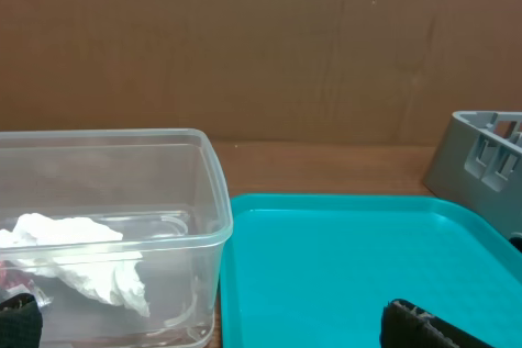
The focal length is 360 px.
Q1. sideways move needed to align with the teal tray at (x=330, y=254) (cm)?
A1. right 12cm

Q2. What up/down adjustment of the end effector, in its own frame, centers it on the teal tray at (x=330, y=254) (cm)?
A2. down 15cm

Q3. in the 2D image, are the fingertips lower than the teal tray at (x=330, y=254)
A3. yes

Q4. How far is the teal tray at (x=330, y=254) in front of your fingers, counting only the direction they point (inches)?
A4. 9in

